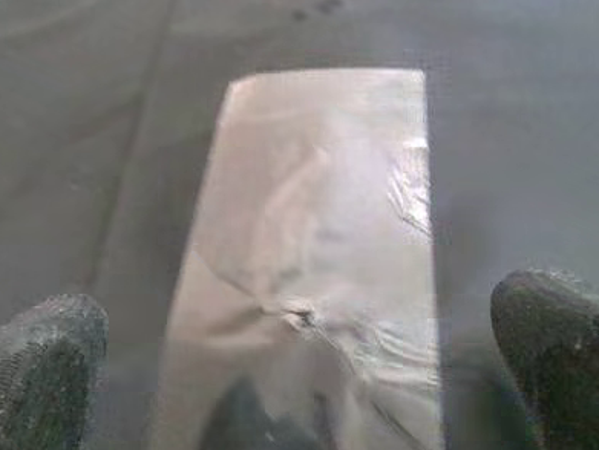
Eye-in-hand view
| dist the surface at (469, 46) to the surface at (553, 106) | 3 cm |
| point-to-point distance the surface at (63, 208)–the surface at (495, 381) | 14 cm |
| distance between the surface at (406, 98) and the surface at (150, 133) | 8 cm |
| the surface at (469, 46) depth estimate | 18 cm |
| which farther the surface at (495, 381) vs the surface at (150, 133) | the surface at (150, 133) |
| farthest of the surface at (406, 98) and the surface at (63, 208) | the surface at (63, 208) |
